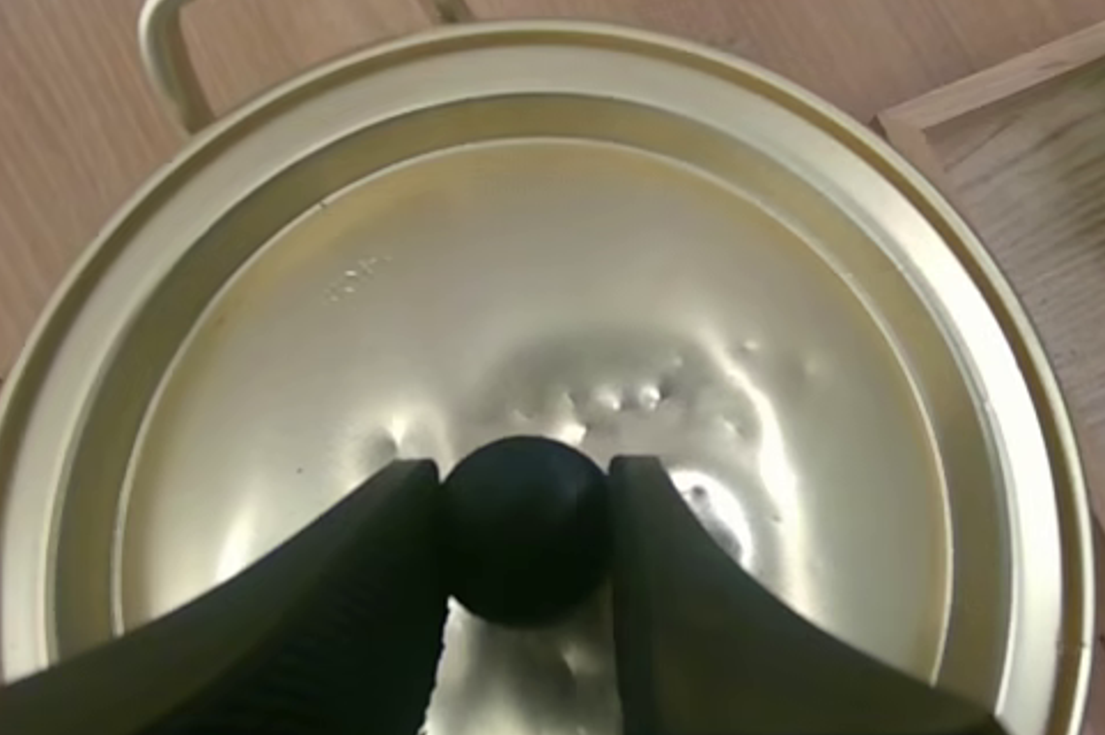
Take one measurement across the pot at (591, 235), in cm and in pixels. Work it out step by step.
Physical span ≈ 16.2 cm
Edge pixels: (64, 286), (1054, 380)
Apparent span = √((1054 - 64)² + (380 - 286)²) = 994 px
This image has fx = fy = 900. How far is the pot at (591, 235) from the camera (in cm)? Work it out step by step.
Distance from the camera = focal length · physical span / apparent span = 900 · 16.2 / 994 = 14.7 cm
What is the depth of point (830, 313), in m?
0.150
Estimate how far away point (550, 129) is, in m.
0.156
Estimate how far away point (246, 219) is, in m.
0.151
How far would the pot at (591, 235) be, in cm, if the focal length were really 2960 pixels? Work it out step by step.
Distance from the camera = focal length · physical span / apparent span = 2960 · 16.2 / 994 = 48.2 cm
